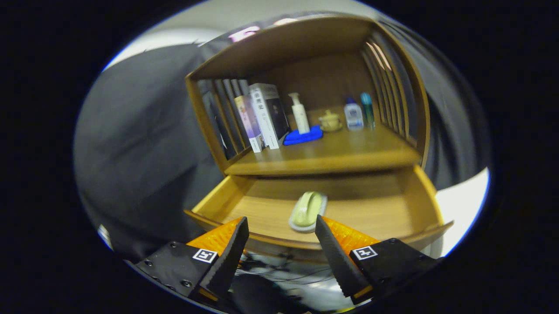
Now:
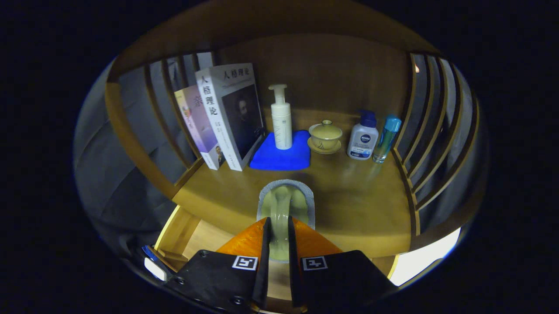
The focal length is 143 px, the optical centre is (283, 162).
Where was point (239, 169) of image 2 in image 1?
[277, 147]
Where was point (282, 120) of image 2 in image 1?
[300, 113]
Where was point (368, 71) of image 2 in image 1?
[342, 76]
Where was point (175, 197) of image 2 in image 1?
[227, 170]
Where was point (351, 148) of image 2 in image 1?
[348, 122]
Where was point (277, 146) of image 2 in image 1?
[300, 132]
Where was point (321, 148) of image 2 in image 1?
[329, 127]
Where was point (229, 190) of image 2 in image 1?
[272, 155]
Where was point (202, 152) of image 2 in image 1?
[251, 138]
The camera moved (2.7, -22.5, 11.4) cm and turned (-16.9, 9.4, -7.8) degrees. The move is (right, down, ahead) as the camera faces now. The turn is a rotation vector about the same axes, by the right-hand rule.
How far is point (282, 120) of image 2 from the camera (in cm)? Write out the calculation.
In image 1: (300, 113)
Lens distortion: too large to triangulate
Depth ≈ 29.7 cm
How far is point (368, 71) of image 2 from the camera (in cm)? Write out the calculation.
In image 1: (342, 76)
Lens distortion: too large to triangulate
Depth ≈ 22.6 cm
